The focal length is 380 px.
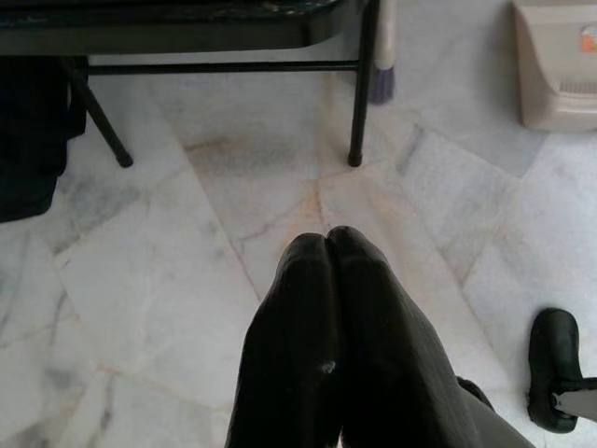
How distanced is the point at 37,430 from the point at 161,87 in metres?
0.656

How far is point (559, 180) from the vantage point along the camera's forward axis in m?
0.640

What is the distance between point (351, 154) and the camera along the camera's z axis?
62.8 centimetres

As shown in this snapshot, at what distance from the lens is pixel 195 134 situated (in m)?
0.678

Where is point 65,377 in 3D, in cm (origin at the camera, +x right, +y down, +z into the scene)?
(-43.0, 28.0, 67.2)

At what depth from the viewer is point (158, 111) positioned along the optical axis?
68.5 centimetres

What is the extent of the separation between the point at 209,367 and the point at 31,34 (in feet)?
1.790

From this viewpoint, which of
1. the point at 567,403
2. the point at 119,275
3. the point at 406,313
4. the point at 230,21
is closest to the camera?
the point at 406,313

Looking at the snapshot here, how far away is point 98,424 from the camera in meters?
0.664

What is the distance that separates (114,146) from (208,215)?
0.195 metres

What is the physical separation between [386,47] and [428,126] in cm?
16.4

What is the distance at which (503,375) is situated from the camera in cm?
62.6

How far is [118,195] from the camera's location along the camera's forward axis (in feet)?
2.240

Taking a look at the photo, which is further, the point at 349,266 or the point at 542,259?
the point at 542,259

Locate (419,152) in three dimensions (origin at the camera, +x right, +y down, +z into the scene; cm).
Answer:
(19.8, -12.0, 65.5)

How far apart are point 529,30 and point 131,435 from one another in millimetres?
960

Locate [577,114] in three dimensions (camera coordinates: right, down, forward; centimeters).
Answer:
(41.3, -16.3, 57.2)

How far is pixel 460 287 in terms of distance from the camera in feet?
2.092

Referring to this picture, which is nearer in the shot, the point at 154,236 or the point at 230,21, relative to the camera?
the point at 230,21

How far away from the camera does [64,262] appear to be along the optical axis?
26.91 inches

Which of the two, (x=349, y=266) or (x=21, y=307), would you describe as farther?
(x=21, y=307)

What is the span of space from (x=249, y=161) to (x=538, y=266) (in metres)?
0.524

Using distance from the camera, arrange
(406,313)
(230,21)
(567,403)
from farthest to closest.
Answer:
(567,403), (230,21), (406,313)
